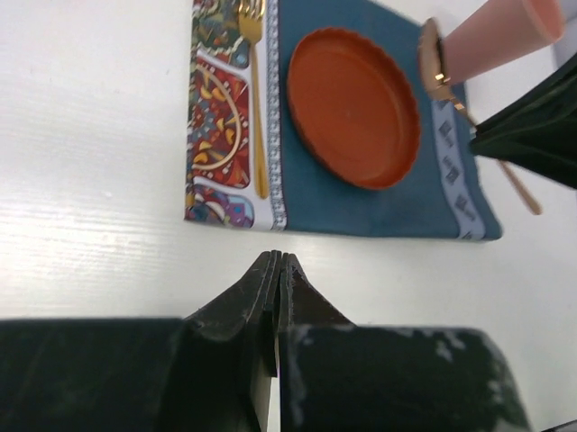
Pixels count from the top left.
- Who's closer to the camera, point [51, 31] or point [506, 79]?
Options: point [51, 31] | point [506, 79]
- point [51, 31]
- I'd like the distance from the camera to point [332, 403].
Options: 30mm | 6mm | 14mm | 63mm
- 30mm
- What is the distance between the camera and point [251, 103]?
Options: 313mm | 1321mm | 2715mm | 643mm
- 313mm
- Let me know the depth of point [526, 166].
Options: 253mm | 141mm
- 253mm
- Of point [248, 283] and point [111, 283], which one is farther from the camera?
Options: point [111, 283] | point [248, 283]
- point [111, 283]
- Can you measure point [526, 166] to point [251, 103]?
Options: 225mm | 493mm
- 225mm
